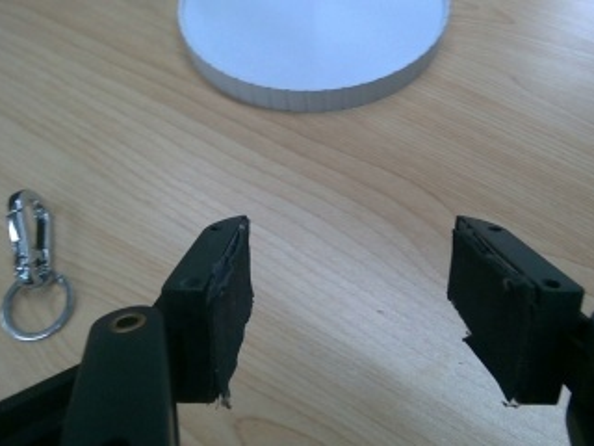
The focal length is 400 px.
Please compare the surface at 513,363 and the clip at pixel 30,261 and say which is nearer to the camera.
The surface at 513,363

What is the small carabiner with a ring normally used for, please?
Holding keys or clipping things together

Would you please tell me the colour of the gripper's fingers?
Black

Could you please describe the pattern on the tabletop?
The tabletop has a wood grain pattern of fine, streaky lines.

